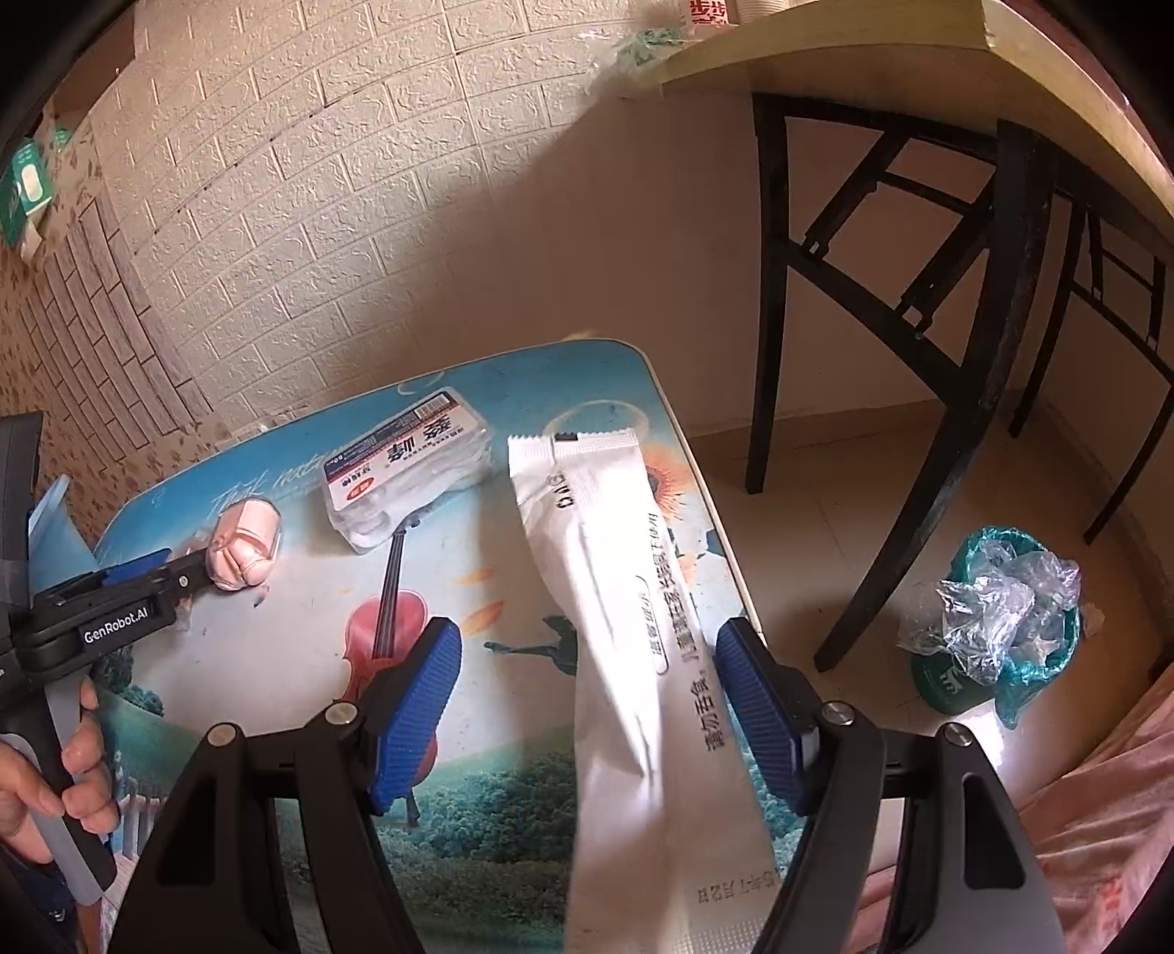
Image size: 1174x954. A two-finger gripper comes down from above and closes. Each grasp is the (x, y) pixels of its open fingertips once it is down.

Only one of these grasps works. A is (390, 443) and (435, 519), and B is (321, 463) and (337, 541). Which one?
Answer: A

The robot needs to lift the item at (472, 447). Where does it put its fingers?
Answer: [[334, 544], [514, 456]]

